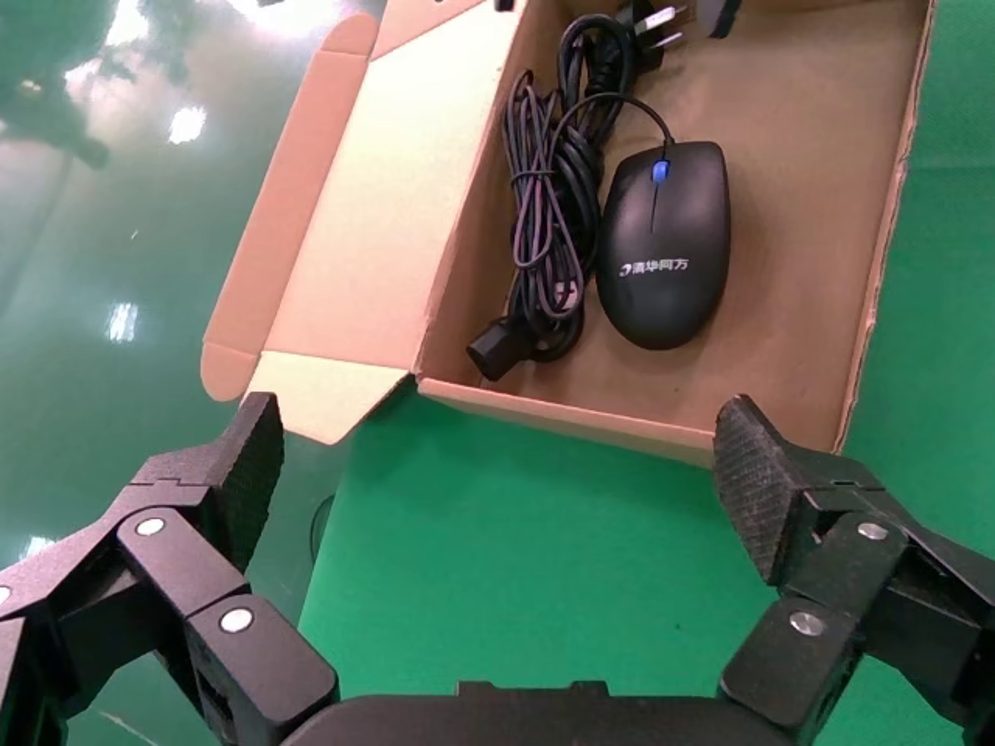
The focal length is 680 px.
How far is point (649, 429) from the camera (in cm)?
26.4
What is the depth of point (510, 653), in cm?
31.4
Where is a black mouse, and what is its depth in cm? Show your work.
Location: (666, 249)
Opposite edges: (663, 146), (663, 350)
Span in pixels = 350 - 146 = 204 px
Actual span ≈ 9.3 cm
Depth = focal length * actual span / span in pixels = 680 * 9.3 / 204 = 31.0 cm
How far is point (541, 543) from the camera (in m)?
0.321
